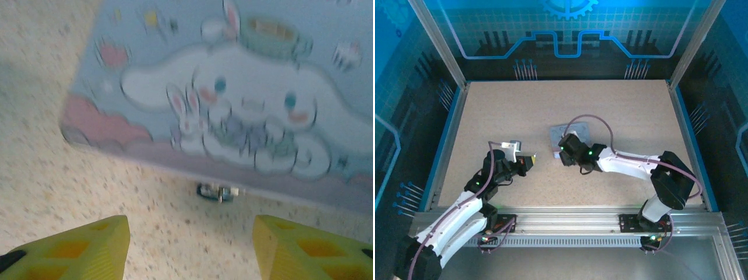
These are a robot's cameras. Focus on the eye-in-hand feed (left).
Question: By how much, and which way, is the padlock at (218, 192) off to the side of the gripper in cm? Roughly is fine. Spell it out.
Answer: two centimetres right

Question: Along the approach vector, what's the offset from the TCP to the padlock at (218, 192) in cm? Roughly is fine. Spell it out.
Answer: seven centimetres

